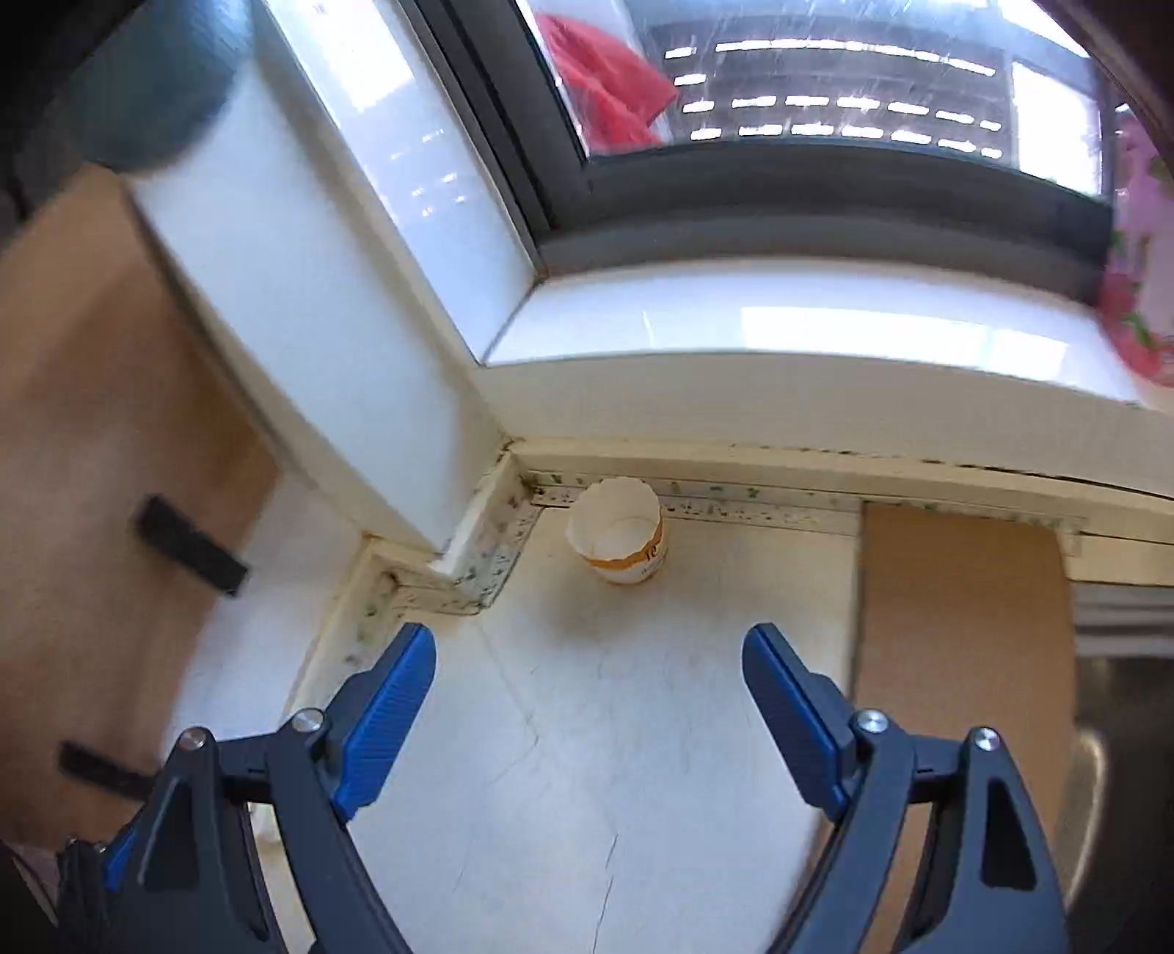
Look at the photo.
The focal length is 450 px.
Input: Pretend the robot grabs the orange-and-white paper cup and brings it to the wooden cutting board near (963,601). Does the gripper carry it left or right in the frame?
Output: right
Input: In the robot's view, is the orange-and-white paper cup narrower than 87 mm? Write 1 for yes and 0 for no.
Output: 1
